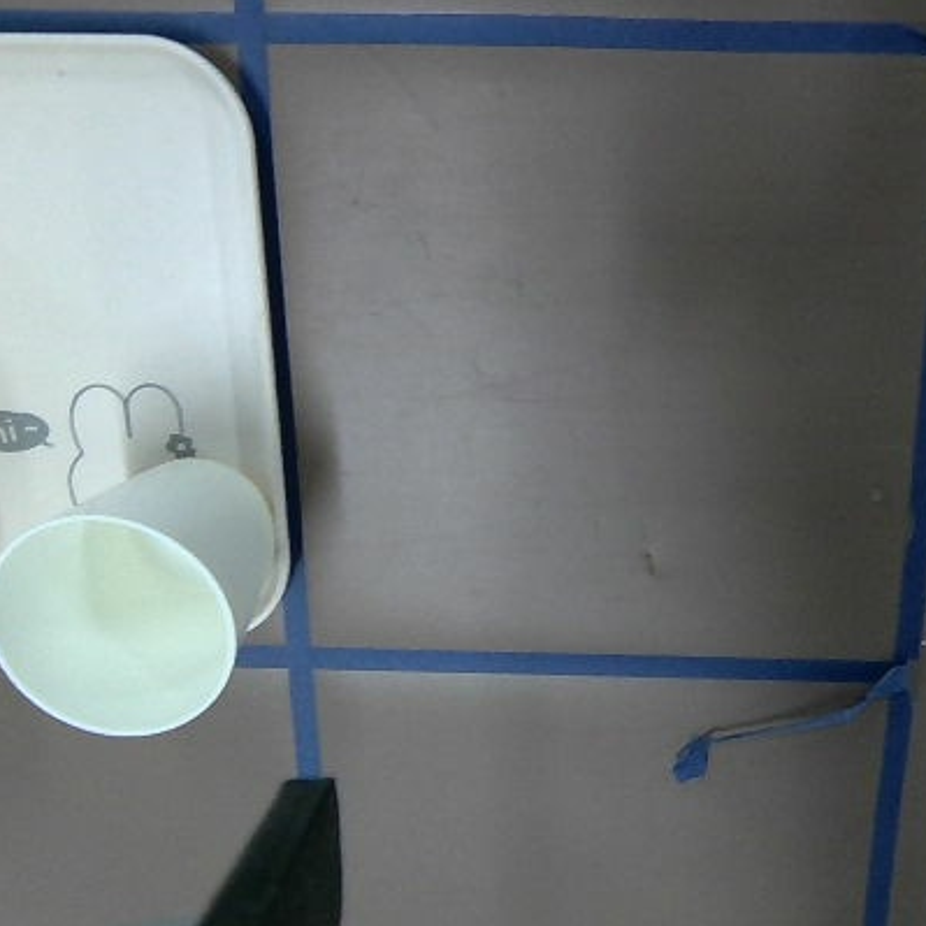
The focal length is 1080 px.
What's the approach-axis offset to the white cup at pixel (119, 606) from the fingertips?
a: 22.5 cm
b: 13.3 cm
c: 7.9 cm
a: 22.5 cm
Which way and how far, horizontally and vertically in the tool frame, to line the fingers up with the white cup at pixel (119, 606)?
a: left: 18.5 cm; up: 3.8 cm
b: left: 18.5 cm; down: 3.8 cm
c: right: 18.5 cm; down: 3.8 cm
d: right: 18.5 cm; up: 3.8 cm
b: left: 18.5 cm; down: 3.8 cm
